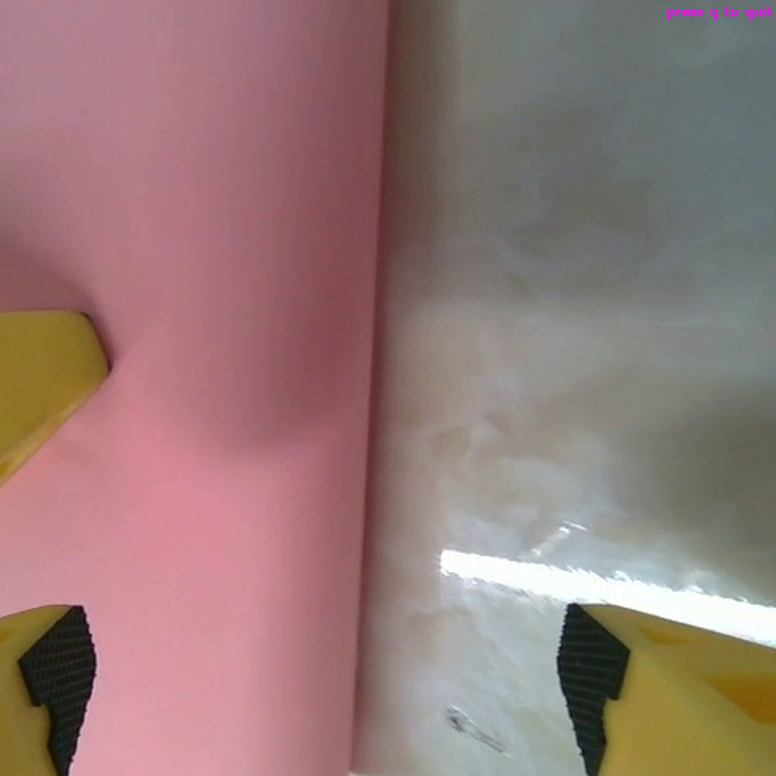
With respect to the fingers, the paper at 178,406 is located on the left.
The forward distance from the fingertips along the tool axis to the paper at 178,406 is 4.6 cm.
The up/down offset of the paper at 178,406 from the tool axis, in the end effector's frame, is 1.4 cm up.
